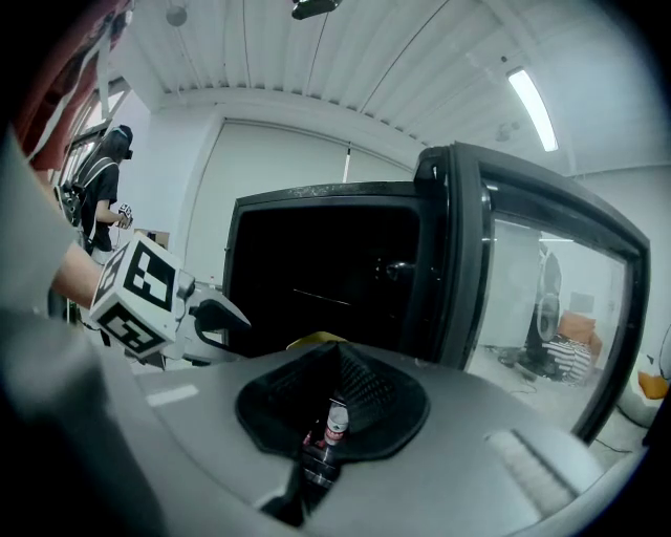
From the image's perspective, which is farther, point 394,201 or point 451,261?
point 394,201

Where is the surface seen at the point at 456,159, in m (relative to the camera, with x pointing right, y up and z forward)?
(0.080, 0.071, 0.081)

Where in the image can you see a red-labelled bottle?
(332,420)

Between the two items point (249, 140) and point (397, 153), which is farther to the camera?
point (397, 153)

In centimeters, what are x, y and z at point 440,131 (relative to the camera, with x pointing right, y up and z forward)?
(139.6, 181.5, 154.7)

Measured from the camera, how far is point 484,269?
0.081 m

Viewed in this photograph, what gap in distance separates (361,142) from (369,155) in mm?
228

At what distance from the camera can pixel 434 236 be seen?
14.1 cm

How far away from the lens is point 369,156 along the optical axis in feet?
6.498

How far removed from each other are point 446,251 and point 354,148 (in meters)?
2.433

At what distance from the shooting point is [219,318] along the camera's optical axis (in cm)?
19.3

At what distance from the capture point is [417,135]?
1.767 m

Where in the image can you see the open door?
(524, 274)

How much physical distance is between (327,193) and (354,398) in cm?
21.1

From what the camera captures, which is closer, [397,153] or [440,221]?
[440,221]

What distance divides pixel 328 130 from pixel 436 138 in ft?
5.084

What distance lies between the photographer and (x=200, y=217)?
4.676ft

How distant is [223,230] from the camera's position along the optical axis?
60.05 inches

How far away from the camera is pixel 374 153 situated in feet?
6.514
